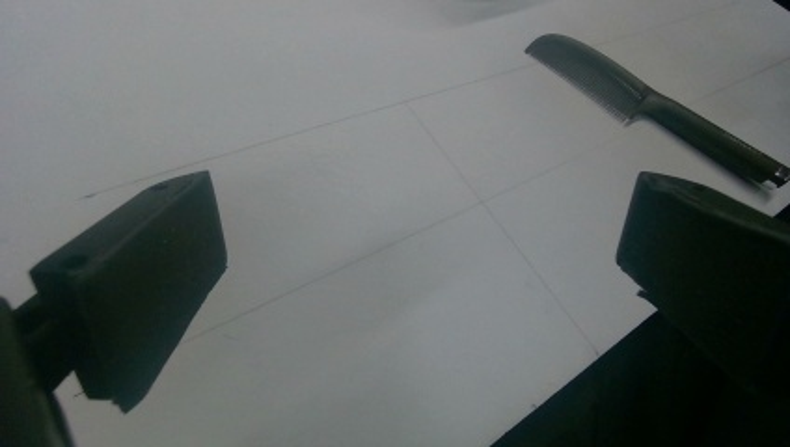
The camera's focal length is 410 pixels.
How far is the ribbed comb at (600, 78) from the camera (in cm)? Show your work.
Physical span ~ 10.0 cm
Edges: (542, 36), (637, 105)
Span in the image = sqrt((637 - 542)**2 + (105 - 36)**2) = 117 px
Distance = focal length * physical span / span in the image = 410 * 10.0 / 117 = 35.0 cm
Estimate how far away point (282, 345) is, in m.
0.186
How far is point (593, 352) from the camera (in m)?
0.217
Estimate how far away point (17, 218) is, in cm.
19.0
